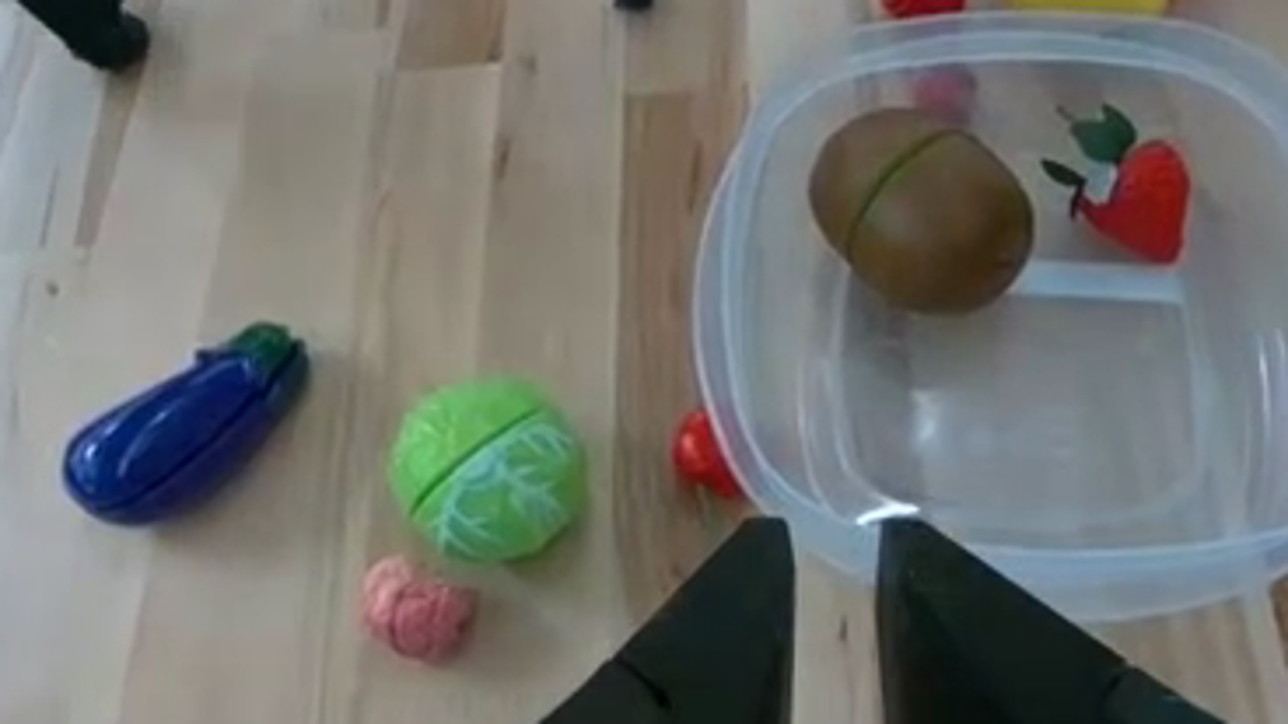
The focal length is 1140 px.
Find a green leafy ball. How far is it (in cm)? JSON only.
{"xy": [488, 456], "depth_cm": 29.2}
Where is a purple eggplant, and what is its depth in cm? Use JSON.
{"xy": [169, 442], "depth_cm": 31.3}
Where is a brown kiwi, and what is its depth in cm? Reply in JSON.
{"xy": [925, 215], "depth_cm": 31.4}
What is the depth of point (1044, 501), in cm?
31.1
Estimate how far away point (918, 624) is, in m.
0.088
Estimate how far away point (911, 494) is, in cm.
31.5
